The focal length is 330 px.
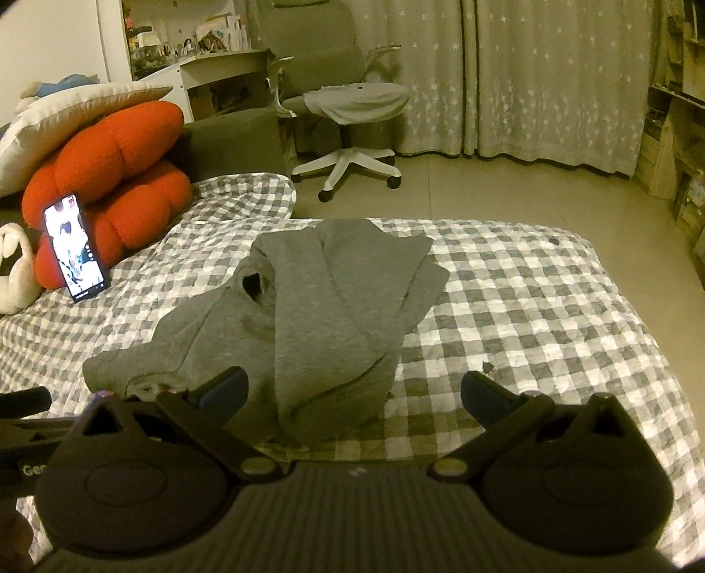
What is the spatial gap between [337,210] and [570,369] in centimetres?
114.9

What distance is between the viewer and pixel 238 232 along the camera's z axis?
42.3cm

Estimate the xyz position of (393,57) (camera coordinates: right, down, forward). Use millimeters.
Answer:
(199, -1195, 1336)

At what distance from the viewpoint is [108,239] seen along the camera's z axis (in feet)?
1.279

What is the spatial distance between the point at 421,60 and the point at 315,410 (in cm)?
172.5

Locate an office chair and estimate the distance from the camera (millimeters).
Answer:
(348, 106), 1070 millimeters

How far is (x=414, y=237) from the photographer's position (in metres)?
0.352

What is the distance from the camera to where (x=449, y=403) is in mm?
210

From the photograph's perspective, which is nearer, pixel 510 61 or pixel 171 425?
pixel 171 425

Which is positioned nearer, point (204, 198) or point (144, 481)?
point (144, 481)

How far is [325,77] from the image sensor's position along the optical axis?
1277 millimetres

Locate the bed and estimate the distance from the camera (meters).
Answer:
(551, 300), 0.271 meters

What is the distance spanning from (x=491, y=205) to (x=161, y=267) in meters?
1.218

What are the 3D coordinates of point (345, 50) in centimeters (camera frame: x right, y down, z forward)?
(-4.1, -114.3, 123.1)

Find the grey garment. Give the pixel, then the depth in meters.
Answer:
(317, 304), 0.235 meters

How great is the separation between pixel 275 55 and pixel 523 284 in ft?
4.696

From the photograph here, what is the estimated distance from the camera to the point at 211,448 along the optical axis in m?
0.060

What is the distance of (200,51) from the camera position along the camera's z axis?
3.945 feet

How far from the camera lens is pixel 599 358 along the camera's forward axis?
0.214 metres

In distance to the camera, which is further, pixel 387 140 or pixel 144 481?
pixel 387 140
